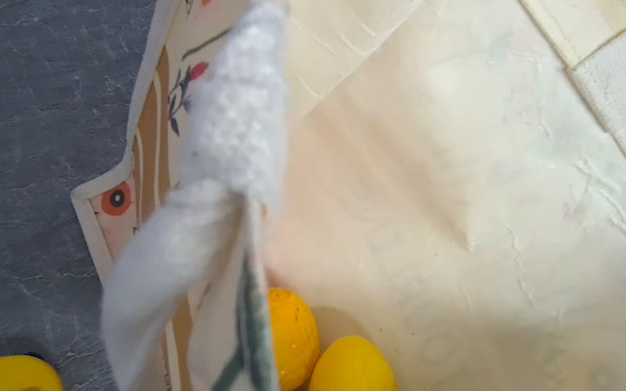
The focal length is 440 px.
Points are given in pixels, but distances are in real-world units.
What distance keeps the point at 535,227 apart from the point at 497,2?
122 millimetres

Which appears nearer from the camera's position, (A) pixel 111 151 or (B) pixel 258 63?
(B) pixel 258 63

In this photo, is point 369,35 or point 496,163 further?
point 496,163

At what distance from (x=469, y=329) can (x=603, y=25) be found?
0.569 ft

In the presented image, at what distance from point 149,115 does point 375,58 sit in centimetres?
10.2

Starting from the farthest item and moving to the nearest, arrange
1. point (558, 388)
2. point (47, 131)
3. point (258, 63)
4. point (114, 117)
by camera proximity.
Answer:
point (114, 117), point (47, 131), point (558, 388), point (258, 63)

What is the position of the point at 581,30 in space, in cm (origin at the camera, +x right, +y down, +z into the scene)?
(10.7, -6.1, 18.0)

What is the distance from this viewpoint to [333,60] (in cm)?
19.9

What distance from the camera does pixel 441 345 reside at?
28.5cm

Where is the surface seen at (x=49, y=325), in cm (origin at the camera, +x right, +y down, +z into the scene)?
(-17.3, 8.0, 28.9)

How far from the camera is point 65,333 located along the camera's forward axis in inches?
11.44

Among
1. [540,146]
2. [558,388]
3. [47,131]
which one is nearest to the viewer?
[540,146]

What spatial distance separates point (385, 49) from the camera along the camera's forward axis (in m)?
0.200

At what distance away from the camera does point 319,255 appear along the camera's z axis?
31.0cm

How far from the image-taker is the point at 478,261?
0.888ft

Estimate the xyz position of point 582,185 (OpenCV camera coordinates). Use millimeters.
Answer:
(134, -4, 223)

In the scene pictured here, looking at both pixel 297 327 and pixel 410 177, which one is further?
pixel 297 327

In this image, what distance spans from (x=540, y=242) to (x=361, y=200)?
0.340ft

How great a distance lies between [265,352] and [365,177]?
0.206 metres

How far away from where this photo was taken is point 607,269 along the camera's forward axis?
231 millimetres

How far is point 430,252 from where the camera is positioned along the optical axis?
282mm

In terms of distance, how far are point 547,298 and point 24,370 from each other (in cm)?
30.5

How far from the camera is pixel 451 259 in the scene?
278 millimetres
